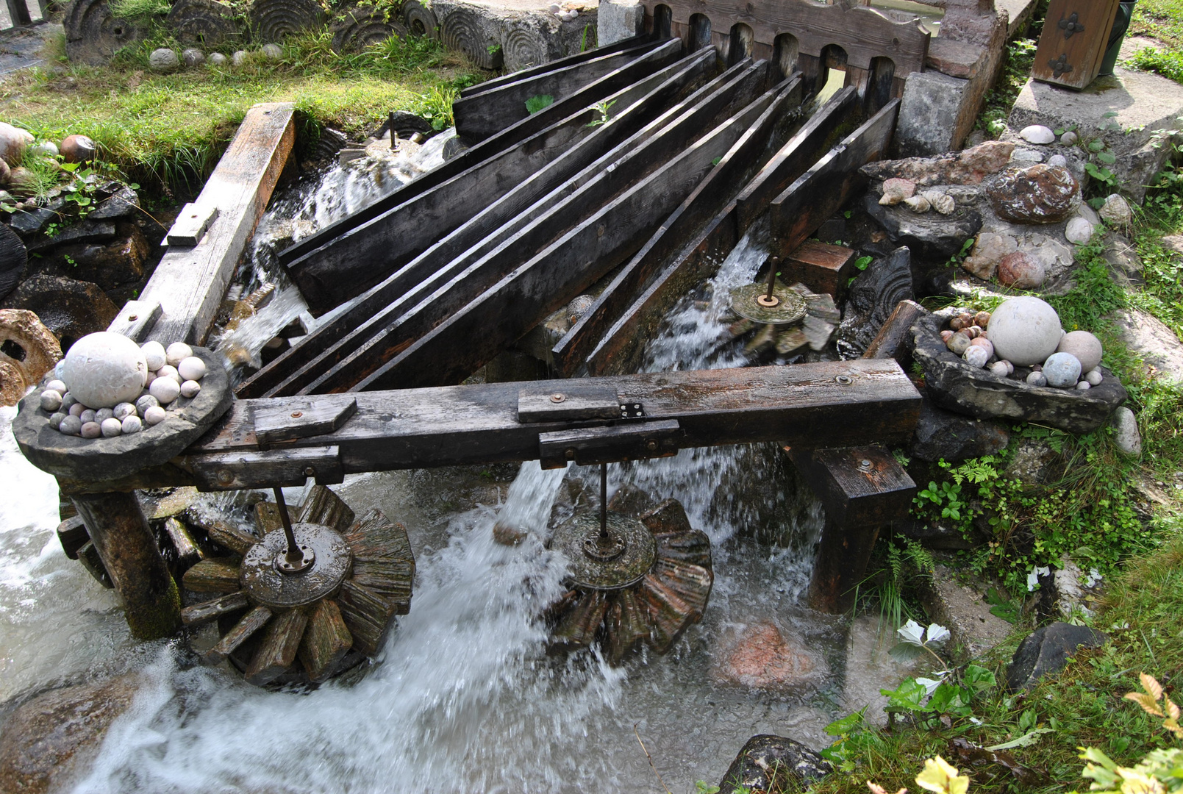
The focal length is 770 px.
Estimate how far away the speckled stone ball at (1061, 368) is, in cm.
370.3
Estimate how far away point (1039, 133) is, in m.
5.094
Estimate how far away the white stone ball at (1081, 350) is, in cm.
373.6
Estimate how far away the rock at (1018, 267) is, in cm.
465.2
